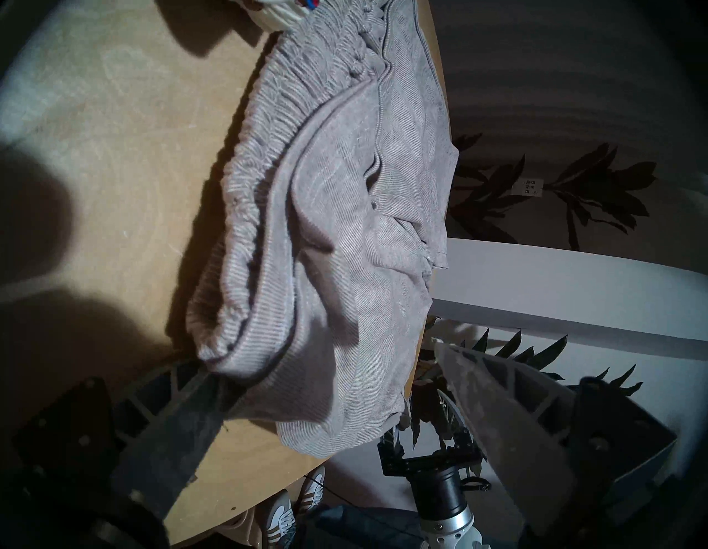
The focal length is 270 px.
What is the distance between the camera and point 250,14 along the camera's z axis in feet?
0.267

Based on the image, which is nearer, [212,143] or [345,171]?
[212,143]

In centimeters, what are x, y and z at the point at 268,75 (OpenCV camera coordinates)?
(-3.2, -7.9, 9.8)

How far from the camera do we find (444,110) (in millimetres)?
385

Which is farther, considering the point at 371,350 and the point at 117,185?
the point at 371,350

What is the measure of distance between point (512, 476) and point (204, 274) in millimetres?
118

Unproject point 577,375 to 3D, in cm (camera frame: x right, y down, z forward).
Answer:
(100.2, 44.7, 101.2)

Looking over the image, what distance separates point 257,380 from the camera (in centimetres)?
9.2

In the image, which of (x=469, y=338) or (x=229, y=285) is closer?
(x=229, y=285)

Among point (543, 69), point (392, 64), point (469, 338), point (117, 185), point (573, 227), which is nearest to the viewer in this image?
point (117, 185)

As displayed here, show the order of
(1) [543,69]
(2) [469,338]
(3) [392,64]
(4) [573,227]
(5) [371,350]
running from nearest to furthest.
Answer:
(3) [392,64]
(5) [371,350]
(1) [543,69]
(4) [573,227]
(2) [469,338]

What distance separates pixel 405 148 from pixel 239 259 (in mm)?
200

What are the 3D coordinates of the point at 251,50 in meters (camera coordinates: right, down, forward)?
(-0.041, -0.093, 0.098)

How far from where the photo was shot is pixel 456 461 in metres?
0.332

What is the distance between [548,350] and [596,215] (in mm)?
611

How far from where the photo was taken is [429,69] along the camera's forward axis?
0.952 ft

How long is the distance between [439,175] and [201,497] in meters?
0.487

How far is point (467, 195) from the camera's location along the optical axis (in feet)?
3.904

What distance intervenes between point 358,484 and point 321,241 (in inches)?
58.52

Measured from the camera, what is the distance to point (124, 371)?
0.075m

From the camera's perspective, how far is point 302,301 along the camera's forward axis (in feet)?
0.361

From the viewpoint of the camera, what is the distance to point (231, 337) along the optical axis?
82 mm

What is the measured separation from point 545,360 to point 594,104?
100.3 cm
